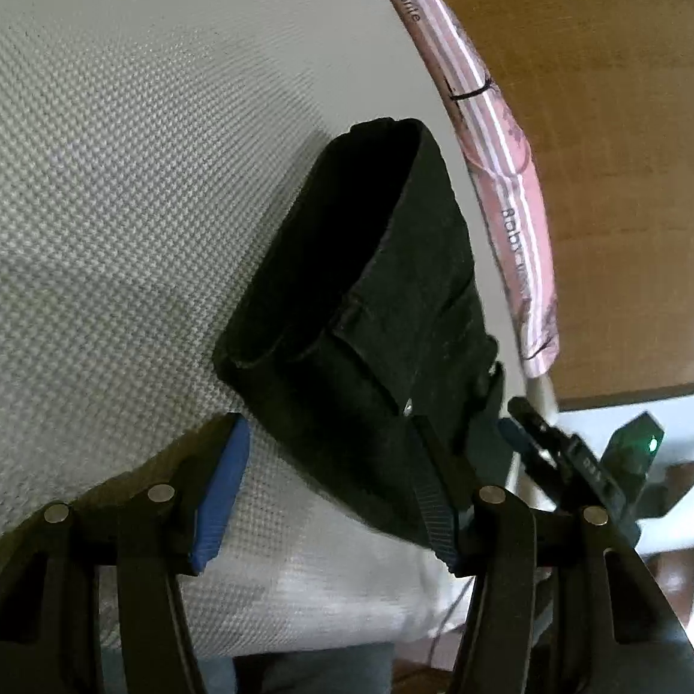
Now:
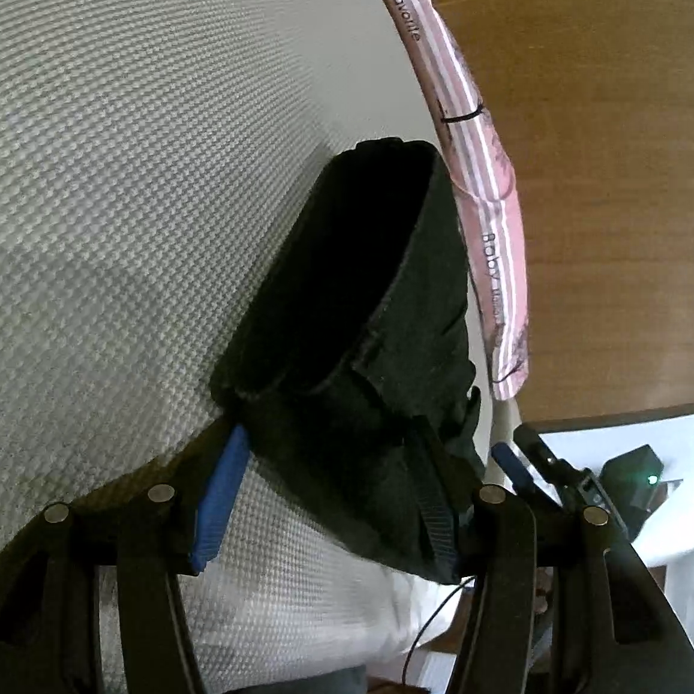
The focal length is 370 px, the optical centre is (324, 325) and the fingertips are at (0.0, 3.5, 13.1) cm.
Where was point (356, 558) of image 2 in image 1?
[373, 534]
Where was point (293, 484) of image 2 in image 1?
[298, 452]
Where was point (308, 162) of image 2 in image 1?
[303, 149]
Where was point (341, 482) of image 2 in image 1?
[345, 454]
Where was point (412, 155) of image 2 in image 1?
[402, 132]
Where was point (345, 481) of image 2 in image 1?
[349, 453]
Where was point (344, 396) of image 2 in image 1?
[331, 364]
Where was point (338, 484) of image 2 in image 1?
[342, 457]
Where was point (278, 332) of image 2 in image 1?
[275, 311]
